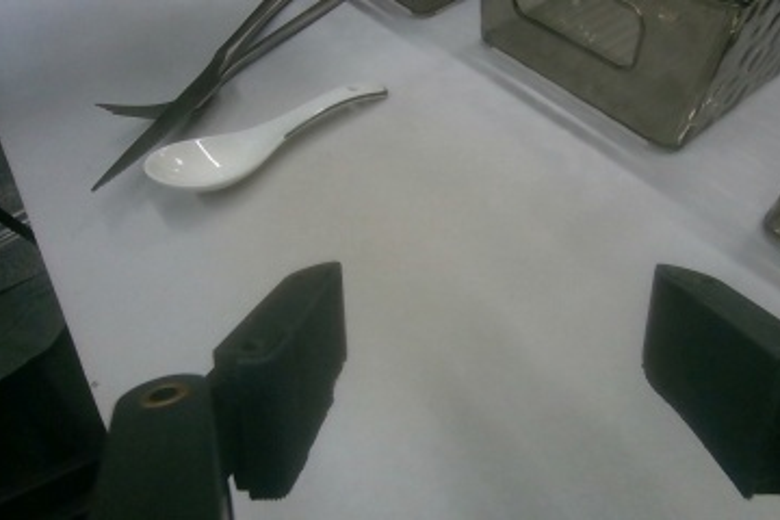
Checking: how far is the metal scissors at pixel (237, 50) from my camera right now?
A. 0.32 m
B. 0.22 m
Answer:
A. 0.32 m
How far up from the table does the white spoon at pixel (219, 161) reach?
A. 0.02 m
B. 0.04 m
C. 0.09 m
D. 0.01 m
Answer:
A. 0.02 m
